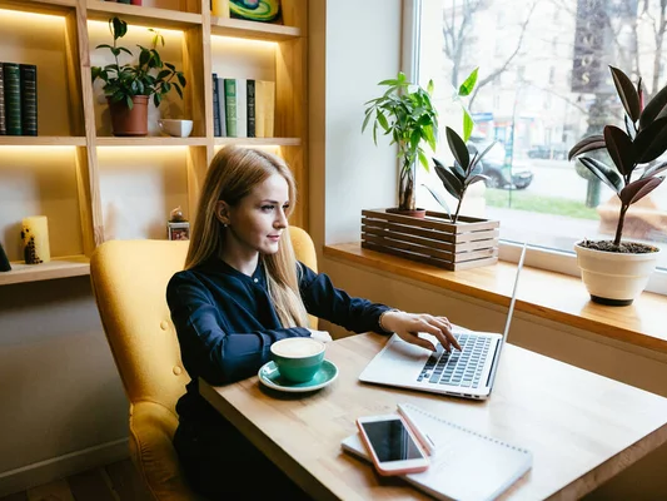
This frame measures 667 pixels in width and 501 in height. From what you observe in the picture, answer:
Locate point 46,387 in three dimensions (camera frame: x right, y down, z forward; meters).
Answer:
(-1.02, 0.49, 2.00)

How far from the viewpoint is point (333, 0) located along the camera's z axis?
7.00ft

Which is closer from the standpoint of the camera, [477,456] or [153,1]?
[477,456]

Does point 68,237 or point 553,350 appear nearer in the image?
point 553,350

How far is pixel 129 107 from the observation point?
6.10ft

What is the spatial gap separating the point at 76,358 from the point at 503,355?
158cm

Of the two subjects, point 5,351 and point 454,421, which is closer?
point 454,421

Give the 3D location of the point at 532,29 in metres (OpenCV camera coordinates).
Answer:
(0.69, -0.76, 1.93)

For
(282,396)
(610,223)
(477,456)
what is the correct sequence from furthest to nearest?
(610,223), (282,396), (477,456)

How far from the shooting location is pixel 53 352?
2.00 metres

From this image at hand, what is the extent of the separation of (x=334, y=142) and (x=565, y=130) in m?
0.85

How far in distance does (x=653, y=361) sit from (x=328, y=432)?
33.8 inches

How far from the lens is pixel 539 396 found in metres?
0.96

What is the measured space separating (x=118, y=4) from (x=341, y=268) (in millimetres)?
1203

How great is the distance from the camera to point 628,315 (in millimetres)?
1412

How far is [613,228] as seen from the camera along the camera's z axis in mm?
1747

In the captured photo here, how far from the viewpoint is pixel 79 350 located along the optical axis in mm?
2050

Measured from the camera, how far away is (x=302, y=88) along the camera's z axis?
2.27 m

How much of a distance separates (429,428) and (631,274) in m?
0.88

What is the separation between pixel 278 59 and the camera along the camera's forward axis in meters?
2.35

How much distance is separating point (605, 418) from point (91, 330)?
177 cm

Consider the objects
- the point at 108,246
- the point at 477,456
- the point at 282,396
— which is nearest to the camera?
the point at 477,456

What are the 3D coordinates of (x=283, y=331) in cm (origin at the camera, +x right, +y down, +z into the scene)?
(-10, 17, 115)
